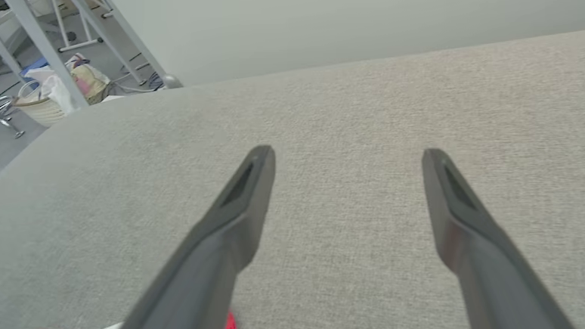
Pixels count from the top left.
[request] Checking: how far is pixel (162, 308) from my camera right now? Reply in plain English.
[reply] Looks like 68mm.
[request] Estimate the camera's range to pixel (262, 109). Reply in plain English.
[reply] It's 428mm away.
[request] Which has more distance from the camera: pixel (196, 153) or pixel (12, 193)? Reply in plain English.
[reply] Pixel (12, 193) is deeper.
[request] Estimate how far from the lens pixel (100, 209) is. Reply in plain English.
[reply] The depth is 415mm.
[request] what depth is pixel (453, 46) at
Reply in plain English.
[reply] That's 580mm.
[request] distance from camera to pixel (419, 58)? Reply in plain English.
[reply] Around 406mm.
